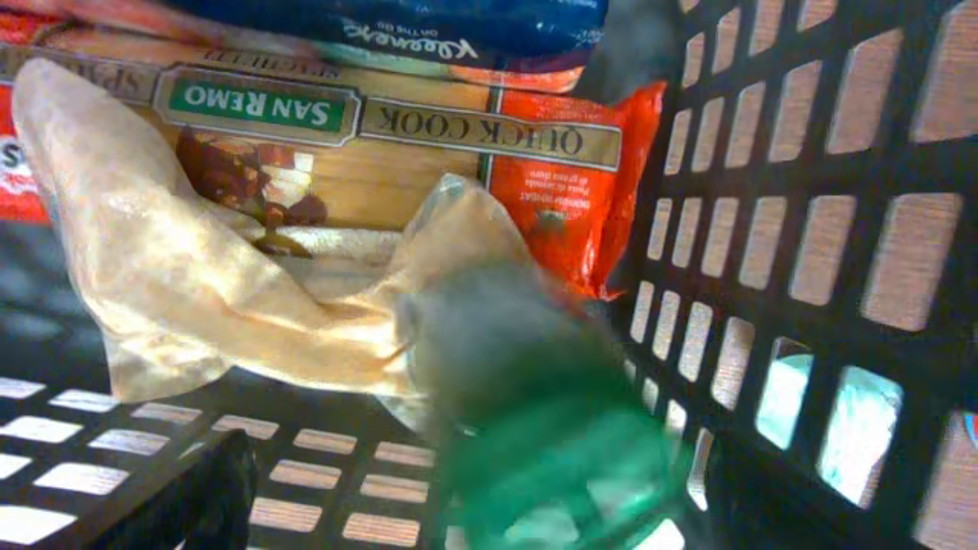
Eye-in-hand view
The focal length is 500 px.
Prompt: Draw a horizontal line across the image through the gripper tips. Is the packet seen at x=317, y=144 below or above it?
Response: The packet seen at x=317, y=144 appears above the gripper tips in the image.

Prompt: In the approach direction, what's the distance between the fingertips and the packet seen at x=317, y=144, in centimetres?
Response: About 12.5 cm along the axis.

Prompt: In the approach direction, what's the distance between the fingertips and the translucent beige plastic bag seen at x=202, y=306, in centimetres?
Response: About 8.7 cm along the axis.

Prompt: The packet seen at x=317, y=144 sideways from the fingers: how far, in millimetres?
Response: I'd say 66 mm to the left.

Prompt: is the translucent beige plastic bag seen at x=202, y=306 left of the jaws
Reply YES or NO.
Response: YES

